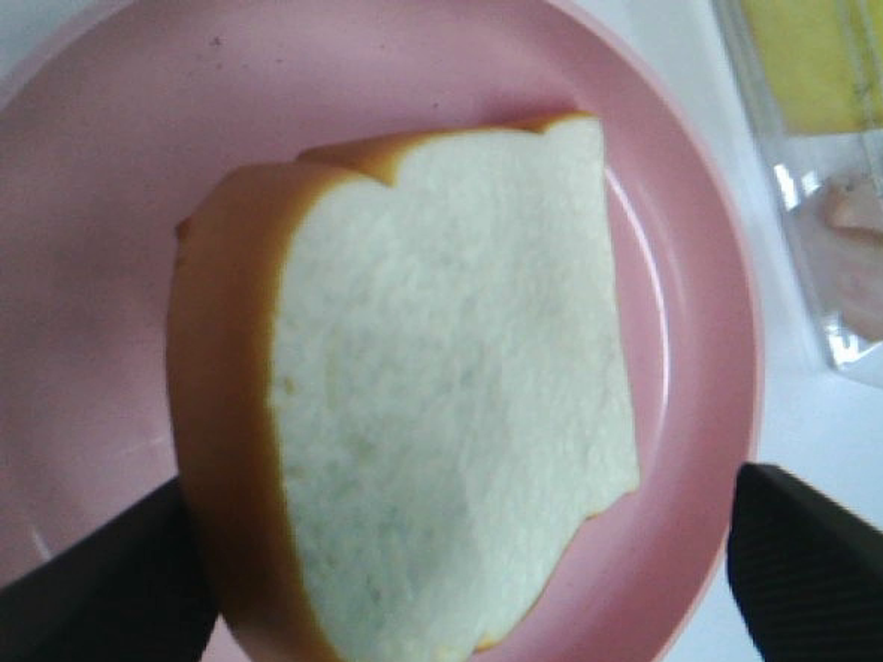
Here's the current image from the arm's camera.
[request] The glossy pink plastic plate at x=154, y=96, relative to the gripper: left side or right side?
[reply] left
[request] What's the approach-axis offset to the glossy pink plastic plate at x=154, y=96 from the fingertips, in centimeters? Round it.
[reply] about 6 cm
